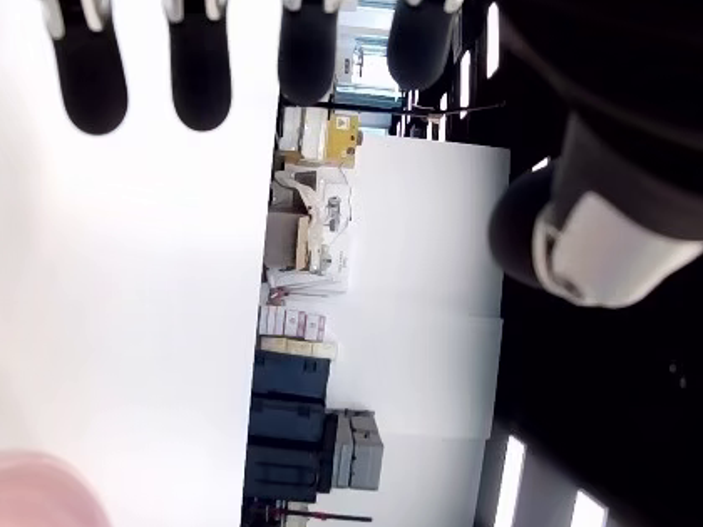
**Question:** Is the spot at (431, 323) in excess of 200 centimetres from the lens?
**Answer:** Yes

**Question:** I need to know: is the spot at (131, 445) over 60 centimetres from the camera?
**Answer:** No

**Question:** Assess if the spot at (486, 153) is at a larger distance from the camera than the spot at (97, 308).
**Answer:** Yes

